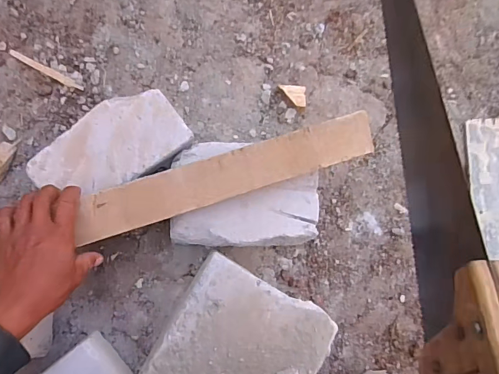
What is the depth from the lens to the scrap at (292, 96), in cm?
64.1
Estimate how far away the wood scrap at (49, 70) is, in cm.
61.9
